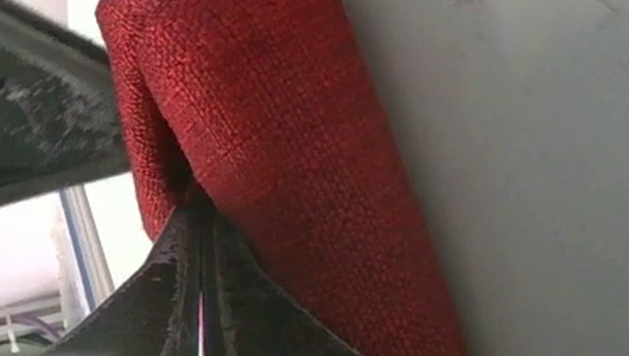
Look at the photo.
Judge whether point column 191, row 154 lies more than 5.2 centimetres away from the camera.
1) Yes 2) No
1
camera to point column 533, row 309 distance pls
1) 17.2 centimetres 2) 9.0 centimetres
2
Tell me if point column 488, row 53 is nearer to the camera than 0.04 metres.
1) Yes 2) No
2
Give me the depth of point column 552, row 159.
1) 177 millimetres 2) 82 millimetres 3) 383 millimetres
2
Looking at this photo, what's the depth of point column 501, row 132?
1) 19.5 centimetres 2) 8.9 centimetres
2
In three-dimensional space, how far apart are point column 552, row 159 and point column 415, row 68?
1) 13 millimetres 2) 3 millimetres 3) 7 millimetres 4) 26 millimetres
4
